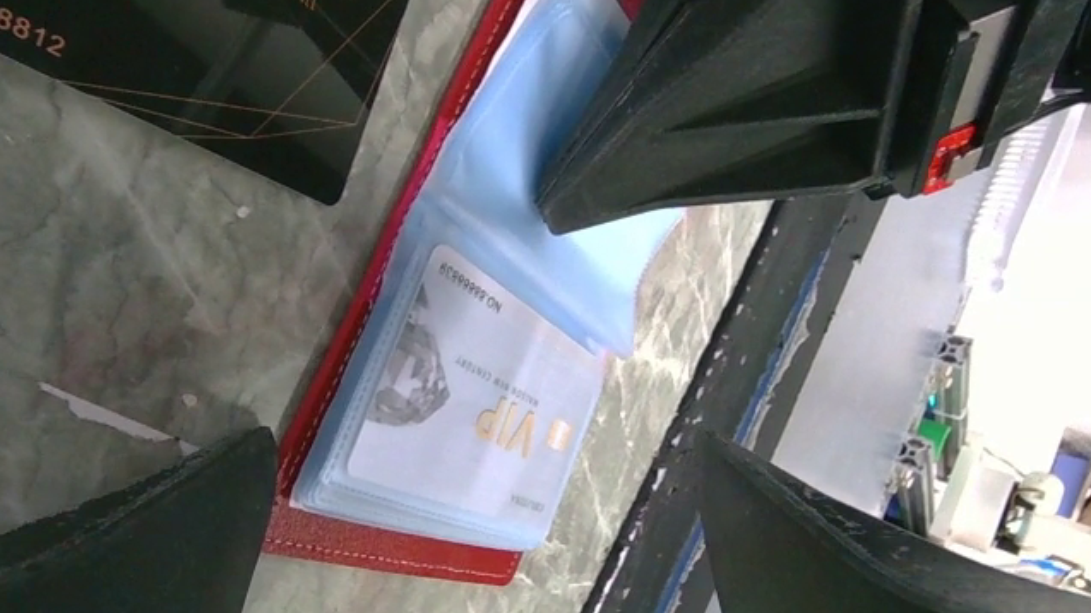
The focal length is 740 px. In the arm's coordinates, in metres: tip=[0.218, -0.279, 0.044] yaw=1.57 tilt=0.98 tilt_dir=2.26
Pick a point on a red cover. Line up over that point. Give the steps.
Red cover: at (309, 536)
Going straight down, the gripper lands at: (399, 414)
Gap right in the image ≈ -0.018 m
Gap up in the image ≈ -0.029 m
Image right, in the arm's axes = (cos(yaw), sin(yaw)) = (cos(1.57), sin(1.57)) = (0.001, 1.000)
Image up, in the arm's axes = (-sin(yaw), cos(yaw)) = (-1.000, 0.001)
Move = gap right × image right + gap up × image up = -0.018 × (0.001, 1.000) + (-0.029) × (-1.000, 0.001) = (0.029, -0.018) m
Target = tip + move = (0.218, -0.279) + (0.029, -0.018) = (0.247, -0.297) m
Distance to move = √(0.029² + (-0.018)²) = 0.034 m
Lined up before the move (within 0.02 m)? 0.034 ≥ 0.02, so no
